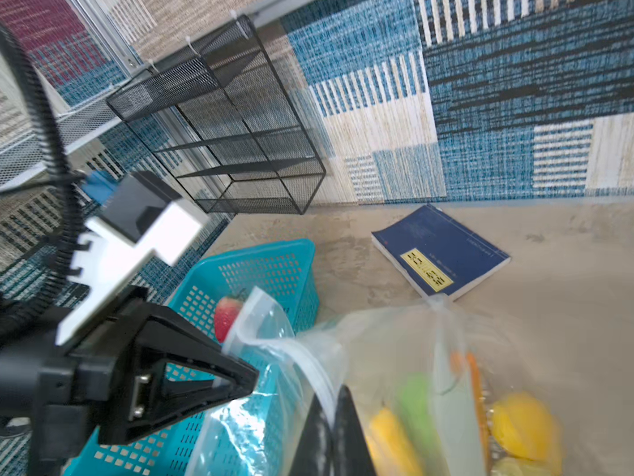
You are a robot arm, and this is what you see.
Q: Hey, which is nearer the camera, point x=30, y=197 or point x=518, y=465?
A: point x=518, y=465
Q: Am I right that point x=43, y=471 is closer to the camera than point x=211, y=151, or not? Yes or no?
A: yes
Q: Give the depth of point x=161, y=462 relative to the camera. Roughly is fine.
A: About 45 centimetres from the camera.
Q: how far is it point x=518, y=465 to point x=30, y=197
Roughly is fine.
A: Approximately 85 centimetres.
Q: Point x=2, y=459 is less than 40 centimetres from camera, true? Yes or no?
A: no
